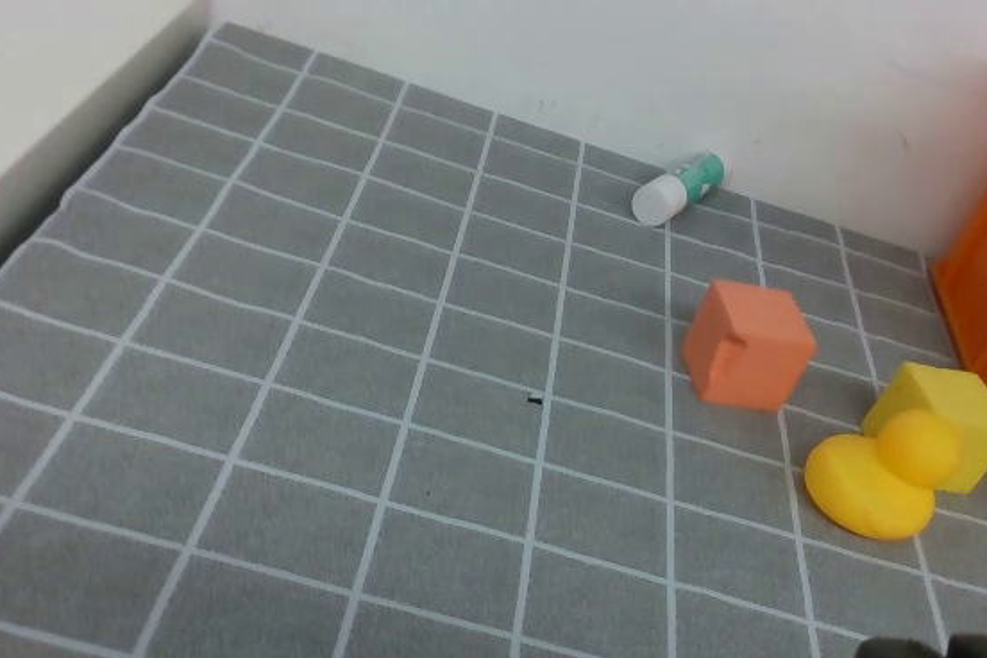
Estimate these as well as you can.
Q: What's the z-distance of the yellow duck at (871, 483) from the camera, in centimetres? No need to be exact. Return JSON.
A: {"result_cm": 40}
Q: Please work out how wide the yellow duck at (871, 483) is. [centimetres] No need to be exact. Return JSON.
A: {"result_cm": 4}
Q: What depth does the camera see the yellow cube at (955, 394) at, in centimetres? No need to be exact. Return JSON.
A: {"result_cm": 43}
